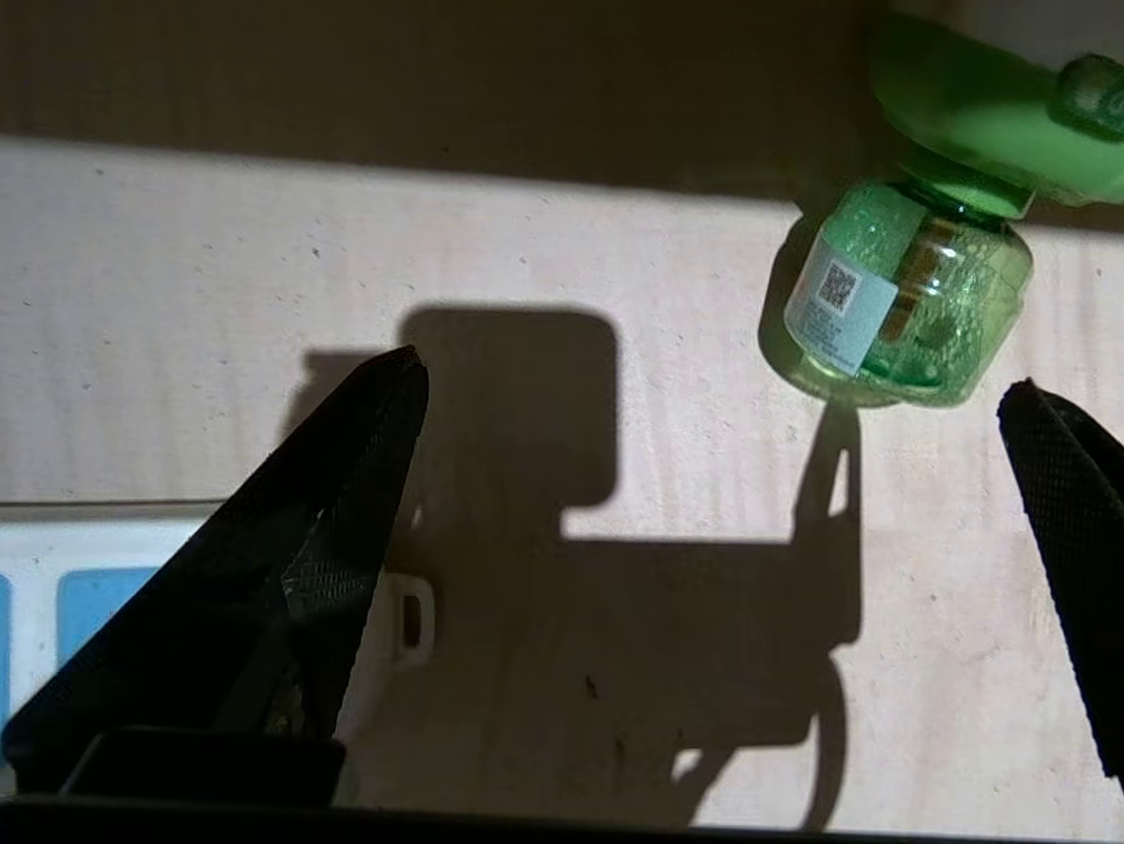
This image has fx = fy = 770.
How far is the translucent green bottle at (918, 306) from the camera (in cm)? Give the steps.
Physical span ≈ 4.4 cm
Edge pixels: (808, 258), (1000, 343)
Span in the image = √((1000 - 808)² + (343 - 258)²) = 210 px
Depth = focal length · physical span / span in the image = 770 · 4.4 / 210 = 16.1 cm
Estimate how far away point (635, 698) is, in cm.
19.6
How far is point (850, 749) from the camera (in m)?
0.20
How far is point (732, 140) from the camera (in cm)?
19.6
